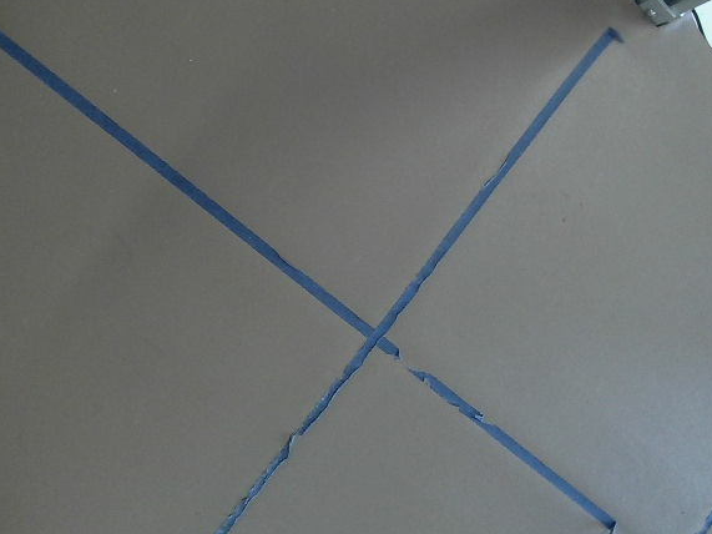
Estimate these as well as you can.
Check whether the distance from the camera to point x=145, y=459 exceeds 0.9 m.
no

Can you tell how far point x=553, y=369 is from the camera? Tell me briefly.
About 0.531 m.

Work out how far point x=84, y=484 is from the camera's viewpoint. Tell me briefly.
0.445 m from the camera.

